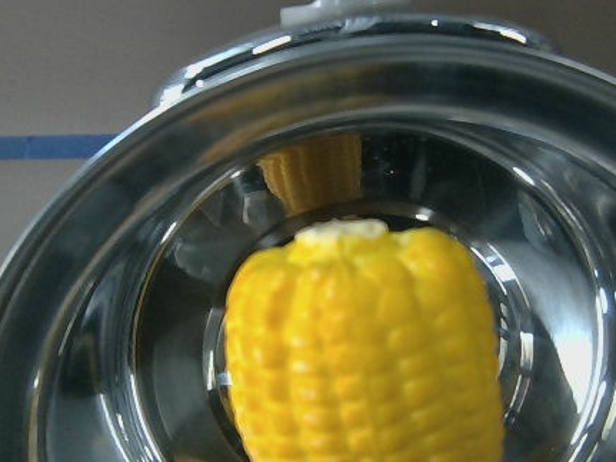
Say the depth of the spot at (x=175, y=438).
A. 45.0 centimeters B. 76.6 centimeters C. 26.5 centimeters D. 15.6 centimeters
C
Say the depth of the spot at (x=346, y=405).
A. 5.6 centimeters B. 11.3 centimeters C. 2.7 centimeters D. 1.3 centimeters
B
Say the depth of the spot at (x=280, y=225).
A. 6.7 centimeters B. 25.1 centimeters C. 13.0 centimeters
B
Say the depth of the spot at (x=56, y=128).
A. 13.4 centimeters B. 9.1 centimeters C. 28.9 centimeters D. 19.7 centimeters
C
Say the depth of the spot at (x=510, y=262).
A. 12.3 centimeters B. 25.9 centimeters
B
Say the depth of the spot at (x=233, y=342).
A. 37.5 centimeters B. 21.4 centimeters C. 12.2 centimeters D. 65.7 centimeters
C
